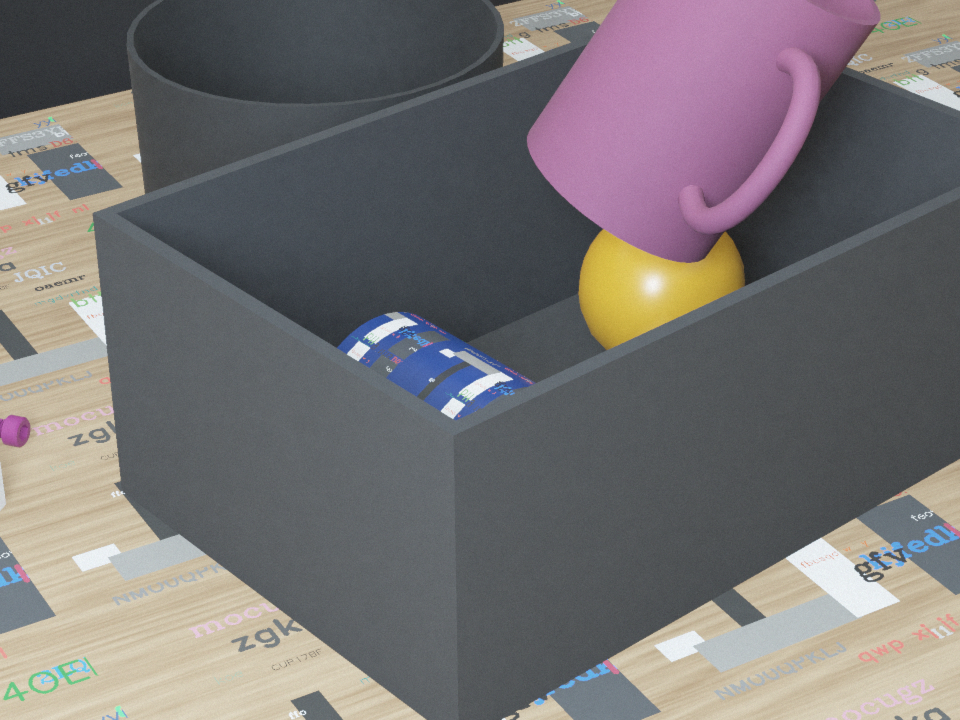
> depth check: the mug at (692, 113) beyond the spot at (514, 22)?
No.
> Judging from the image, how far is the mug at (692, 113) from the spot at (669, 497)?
15 centimetres.
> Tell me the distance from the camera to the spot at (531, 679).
77 centimetres.
